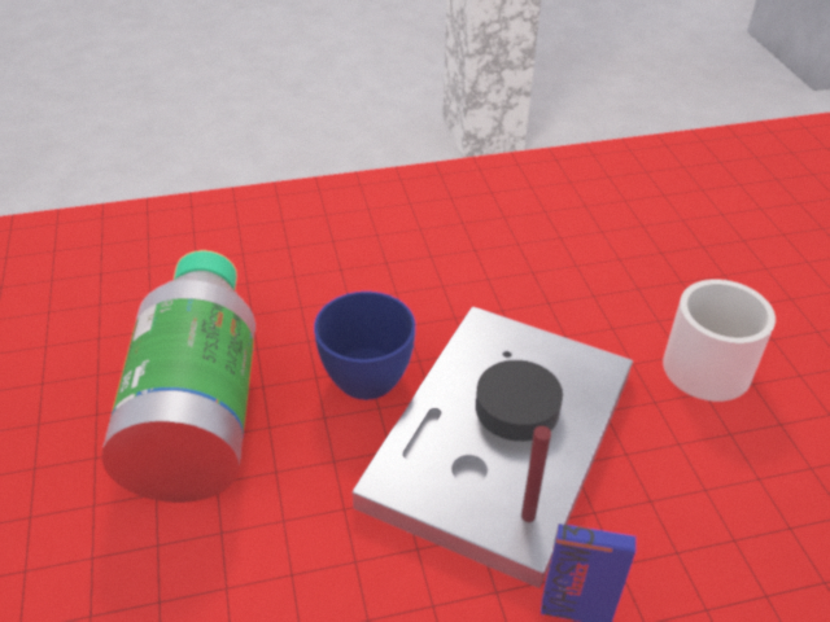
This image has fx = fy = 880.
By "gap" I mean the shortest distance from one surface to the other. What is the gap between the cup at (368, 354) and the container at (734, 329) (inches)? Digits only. 4.8
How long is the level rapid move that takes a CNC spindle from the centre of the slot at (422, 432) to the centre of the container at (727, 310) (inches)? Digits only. 5.9
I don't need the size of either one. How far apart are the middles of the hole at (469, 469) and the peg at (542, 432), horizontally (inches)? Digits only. 1.3
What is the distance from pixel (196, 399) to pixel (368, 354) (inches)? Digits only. 4.2
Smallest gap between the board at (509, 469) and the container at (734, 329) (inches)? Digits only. 0.8
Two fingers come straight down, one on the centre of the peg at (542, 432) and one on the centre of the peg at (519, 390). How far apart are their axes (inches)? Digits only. 2.3
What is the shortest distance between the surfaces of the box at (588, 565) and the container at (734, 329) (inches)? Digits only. 4.9
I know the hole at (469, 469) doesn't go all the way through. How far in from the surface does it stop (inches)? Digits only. 0.2
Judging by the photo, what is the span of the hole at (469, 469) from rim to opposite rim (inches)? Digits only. 0.6
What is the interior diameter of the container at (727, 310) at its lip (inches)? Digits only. 1.4
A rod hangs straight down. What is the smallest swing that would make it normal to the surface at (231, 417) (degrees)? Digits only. 66
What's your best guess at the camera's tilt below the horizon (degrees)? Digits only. 43
